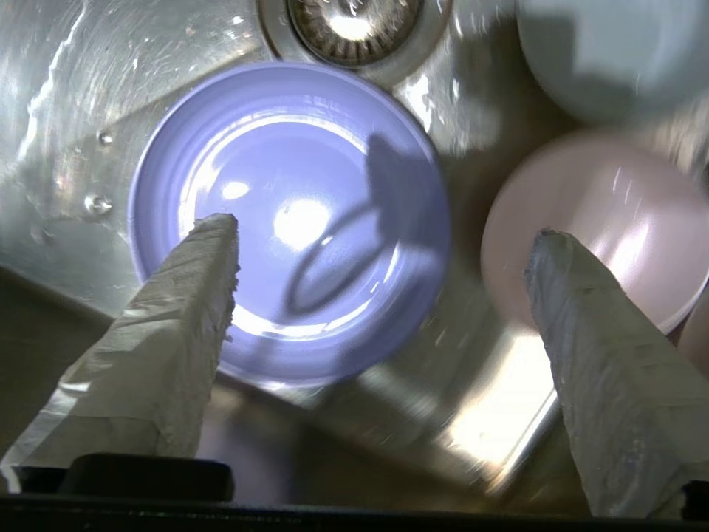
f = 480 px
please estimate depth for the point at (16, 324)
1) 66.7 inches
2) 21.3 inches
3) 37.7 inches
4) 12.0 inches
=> 4)
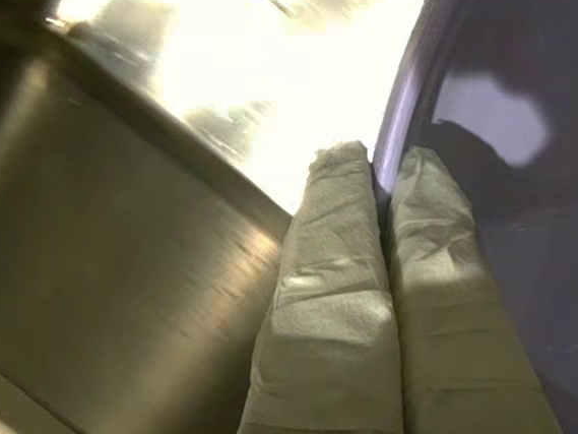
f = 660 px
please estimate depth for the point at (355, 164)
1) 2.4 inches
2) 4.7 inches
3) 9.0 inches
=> 2)
